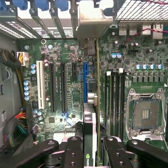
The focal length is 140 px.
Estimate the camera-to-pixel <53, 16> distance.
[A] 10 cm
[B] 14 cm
[B]
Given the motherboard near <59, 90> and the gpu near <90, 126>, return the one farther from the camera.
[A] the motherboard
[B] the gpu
[A]
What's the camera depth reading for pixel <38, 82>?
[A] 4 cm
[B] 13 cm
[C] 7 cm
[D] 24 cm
[D]
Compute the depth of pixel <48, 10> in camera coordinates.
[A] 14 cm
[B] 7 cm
[A]
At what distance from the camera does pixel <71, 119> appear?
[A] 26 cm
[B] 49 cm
[A]
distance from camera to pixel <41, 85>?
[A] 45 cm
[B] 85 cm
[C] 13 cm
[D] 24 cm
[D]
